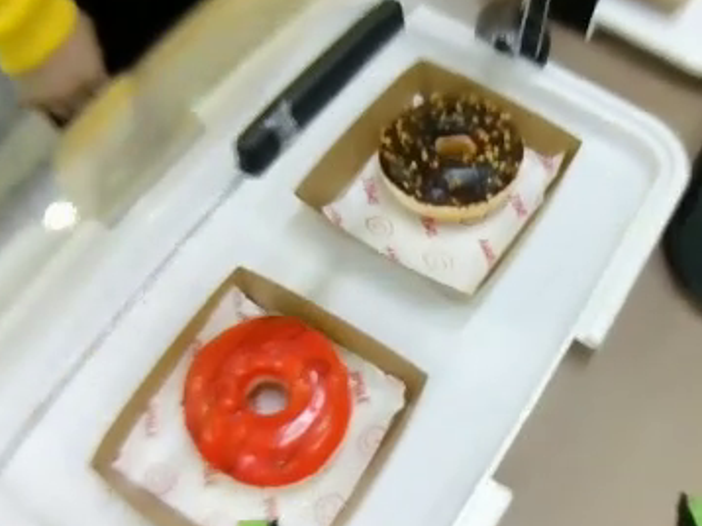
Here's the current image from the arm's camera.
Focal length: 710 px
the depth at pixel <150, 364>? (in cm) 41 cm
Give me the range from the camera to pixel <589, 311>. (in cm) 40 cm
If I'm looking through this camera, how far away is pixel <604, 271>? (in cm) 43 cm
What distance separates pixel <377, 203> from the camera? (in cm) 46 cm
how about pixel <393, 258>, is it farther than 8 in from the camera yes
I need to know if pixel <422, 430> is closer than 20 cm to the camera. no
